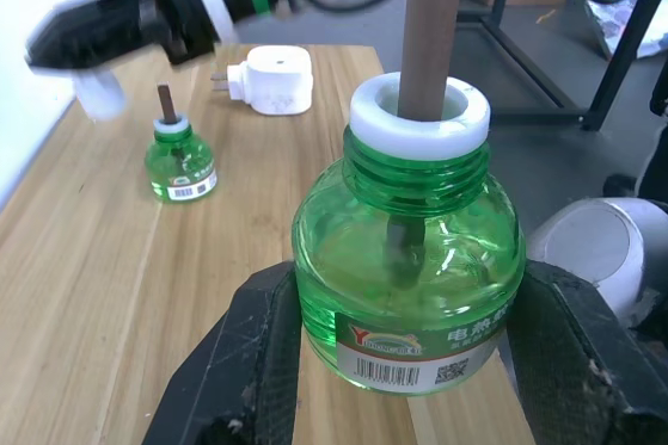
**Question:** From the camera's view, a person staring at the green liquid bottle @ (181,173) hears 'look at the white ribbed cap @ (452,137)'. Which way do they turn, right or left?
**Answer:** Right

**Question:** If this were one lens of a stereo pair, which would show the smaller disparity between left and right images: the green liquid bottle @ (181,173) or the white ribbed cap @ (452,137)?
**Answer:** The green liquid bottle

**Question:** If an editor dragged the two together until they overlapped, respecting occlusion by depth, which of the green liquid bottle @ (181,173) or the white ribbed cap @ (452,137) would get covered?
**Answer:** The green liquid bottle

**Question:** After turning this image a quarter turn counterclockwise, is the green liquid bottle @ (181,173) above or below the white ribbed cap @ (452,137)?
**Answer:** Below

